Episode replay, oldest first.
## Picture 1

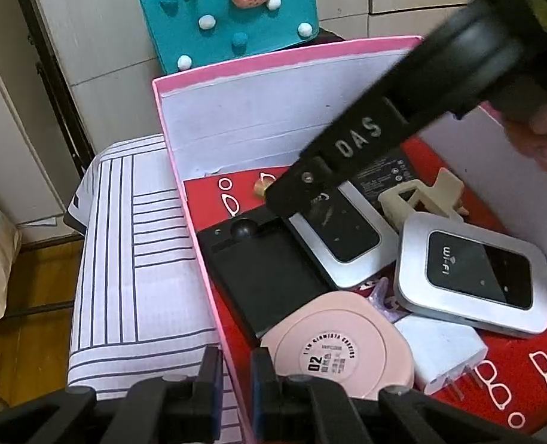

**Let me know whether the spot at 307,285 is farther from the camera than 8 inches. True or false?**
True.

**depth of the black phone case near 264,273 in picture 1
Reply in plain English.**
The black phone case near 264,273 in picture 1 has a depth from the camera of 10.8 inches.

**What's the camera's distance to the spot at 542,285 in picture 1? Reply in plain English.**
The distance between the lens and the spot at 542,285 in picture 1 is 8.8 inches.

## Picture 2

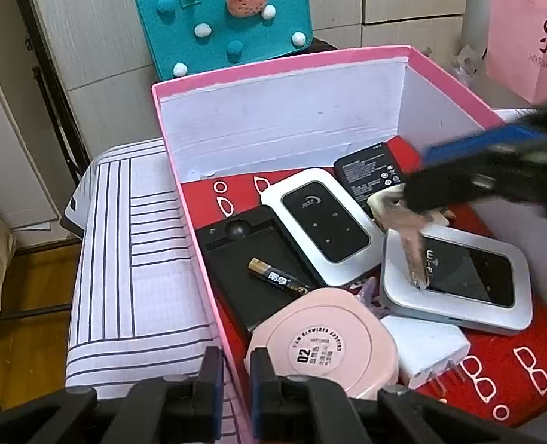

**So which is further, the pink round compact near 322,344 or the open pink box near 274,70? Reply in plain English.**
Of the pink round compact near 322,344 and the open pink box near 274,70, the camera is farther from the open pink box.

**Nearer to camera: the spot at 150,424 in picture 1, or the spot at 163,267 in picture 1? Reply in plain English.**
Of the spot at 163,267 in picture 1 and the spot at 150,424 in picture 1, the one nearer the lens is the spot at 150,424 in picture 1.

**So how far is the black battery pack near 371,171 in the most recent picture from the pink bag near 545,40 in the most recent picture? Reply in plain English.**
The Euclidean distance from the black battery pack near 371,171 in the most recent picture to the pink bag near 545,40 in the most recent picture measures 29.8 inches.

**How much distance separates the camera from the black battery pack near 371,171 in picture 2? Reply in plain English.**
The distance from the camera to the black battery pack near 371,171 in picture 2 is 13.8 inches.

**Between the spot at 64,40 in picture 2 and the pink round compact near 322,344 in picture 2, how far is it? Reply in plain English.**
Between the pink round compact near 322,344 in picture 2 and the spot at 64,40 in picture 2, the distance is 32.7 inches.

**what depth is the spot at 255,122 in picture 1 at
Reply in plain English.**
The z-distance from the camera to the spot at 255,122 in picture 1 is 12.6 inches.

